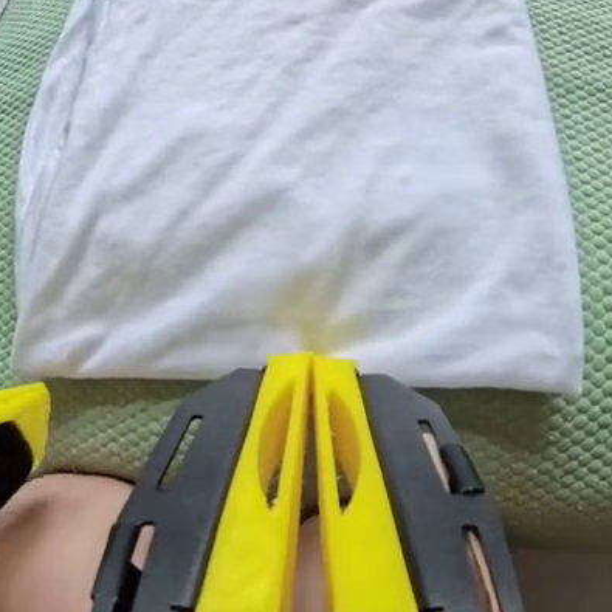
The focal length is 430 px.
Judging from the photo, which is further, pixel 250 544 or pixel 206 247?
pixel 206 247

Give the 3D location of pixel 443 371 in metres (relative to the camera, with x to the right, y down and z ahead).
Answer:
(0.050, 0.022, 0.149)

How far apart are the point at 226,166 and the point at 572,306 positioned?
148 millimetres

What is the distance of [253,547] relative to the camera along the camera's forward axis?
0.211 feet

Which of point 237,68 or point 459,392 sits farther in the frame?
point 237,68

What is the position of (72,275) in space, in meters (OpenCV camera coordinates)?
(-0.102, -0.016, 0.174)

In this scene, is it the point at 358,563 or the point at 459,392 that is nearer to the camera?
the point at 358,563

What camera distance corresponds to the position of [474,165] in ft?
0.564

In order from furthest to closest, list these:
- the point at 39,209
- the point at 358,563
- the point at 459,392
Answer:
1. the point at 39,209
2. the point at 459,392
3. the point at 358,563

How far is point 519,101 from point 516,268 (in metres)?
0.083

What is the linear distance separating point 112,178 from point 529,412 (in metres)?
0.202

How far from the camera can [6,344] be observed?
0.203m

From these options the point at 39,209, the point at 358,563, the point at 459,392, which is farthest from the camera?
the point at 39,209

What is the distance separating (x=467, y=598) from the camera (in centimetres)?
5.4

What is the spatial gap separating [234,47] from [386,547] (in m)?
0.224

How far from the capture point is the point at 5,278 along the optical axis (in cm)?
21.1

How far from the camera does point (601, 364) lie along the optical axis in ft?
0.473

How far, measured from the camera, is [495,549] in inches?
2.44

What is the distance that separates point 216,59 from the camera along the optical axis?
197 mm

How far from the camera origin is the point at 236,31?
20.3cm

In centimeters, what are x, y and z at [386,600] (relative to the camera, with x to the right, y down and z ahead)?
(1.2, 4.5, 5.5)

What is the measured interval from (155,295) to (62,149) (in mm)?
95

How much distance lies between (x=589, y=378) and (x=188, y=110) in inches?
8.15
